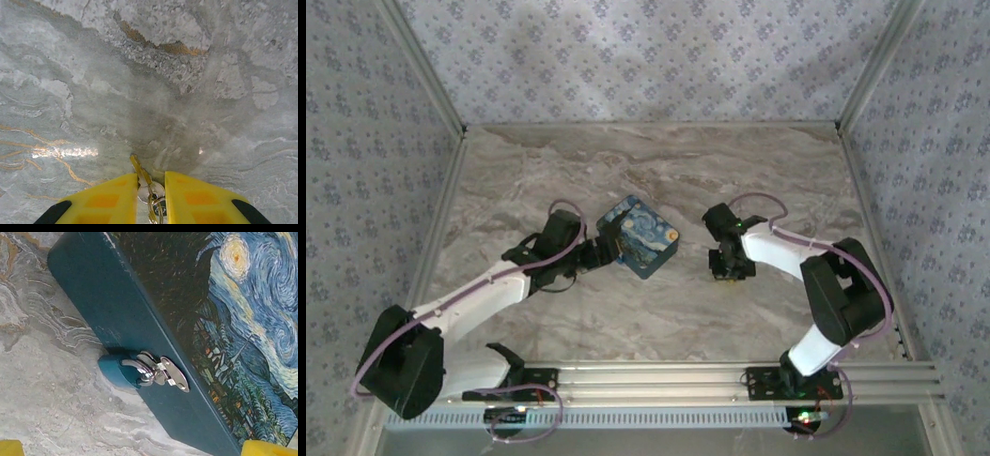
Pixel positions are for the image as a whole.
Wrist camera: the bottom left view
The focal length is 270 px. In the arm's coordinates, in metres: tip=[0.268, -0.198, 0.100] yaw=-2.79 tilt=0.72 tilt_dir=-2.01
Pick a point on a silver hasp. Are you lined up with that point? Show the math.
Silver hasp: at (169, 373)
Going straight down, the gripper lands at: (58, 415)
Error right in the picture ≈ 0.037 m
Error up in the picture ≈ 0.027 m
Picture right, in the arm's axes = (cos(yaw), sin(yaw)) = (cos(-2.79), sin(-2.79)) = (-0.939, -0.344)
Picture up, in the arm's axes = (-sin(yaw), cos(yaw)) = (0.344, -0.939)
Move = error right × picture right + error up × picture up = 0.037 × (-0.939, -0.344) + 0.027 × (0.344, -0.939) = (-0.025, -0.038) m
Goal = tip + move = (0.268, -0.198) + (-0.025, -0.038) = (0.243, -0.236) m
Length of the move = √((-0.025)² + (-0.038)²) = 0.045 m
Lined up (within 0.02 m)? 0.045 ≥ 0.02, so no
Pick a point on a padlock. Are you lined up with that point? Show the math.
Padlock: at (119, 373)
Going straight down, the gripper lands at: (58, 415)
Error right in the picture ≈ 0.030 m
Error up in the picture ≈ 0.026 m
Picture right, in the arm's axes = (cos(yaw), sin(yaw)) = (cos(-2.79), sin(-2.79)) = (-0.939, -0.344)
Picture up, in the arm's axes = (-sin(yaw), cos(yaw)) = (0.344, -0.939)
Move = error right × picture right + error up × picture up = 0.030 × (-0.939, -0.344) + 0.026 × (0.344, -0.939) = (-0.019, -0.035) m
Goal = tip + move = (0.268, -0.198) + (-0.019, -0.035) = (0.249, -0.233) m
Length of the move = √((-0.019)² + (-0.035)²) = 0.040 m
Lined up (within 0.02 m)? 0.040 ≥ 0.02, so no
